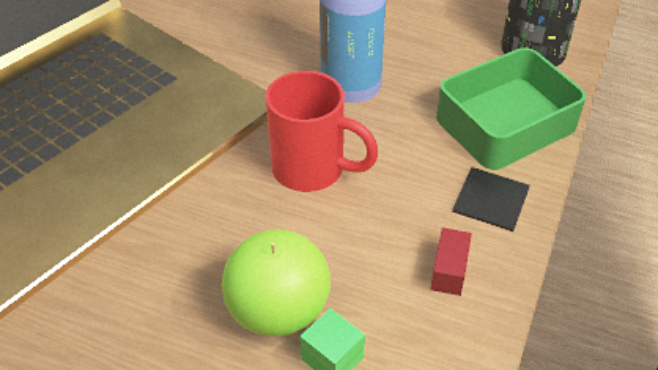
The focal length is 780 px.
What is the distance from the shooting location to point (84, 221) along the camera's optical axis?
2.209 ft

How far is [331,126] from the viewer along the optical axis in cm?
66.1

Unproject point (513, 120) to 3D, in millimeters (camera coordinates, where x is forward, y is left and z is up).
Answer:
(769, -187, 65)

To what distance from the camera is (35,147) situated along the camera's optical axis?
2.396 feet

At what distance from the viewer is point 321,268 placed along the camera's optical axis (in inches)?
22.92

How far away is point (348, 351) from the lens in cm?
56.4

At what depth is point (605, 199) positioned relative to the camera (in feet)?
5.825

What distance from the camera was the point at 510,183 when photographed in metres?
0.710

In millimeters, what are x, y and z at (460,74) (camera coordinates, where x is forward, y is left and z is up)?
(755, -130, 109)

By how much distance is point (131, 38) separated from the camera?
839 millimetres

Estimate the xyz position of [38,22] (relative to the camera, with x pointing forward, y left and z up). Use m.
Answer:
(0.824, 0.287, 0.163)

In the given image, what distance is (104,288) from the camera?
0.642 m
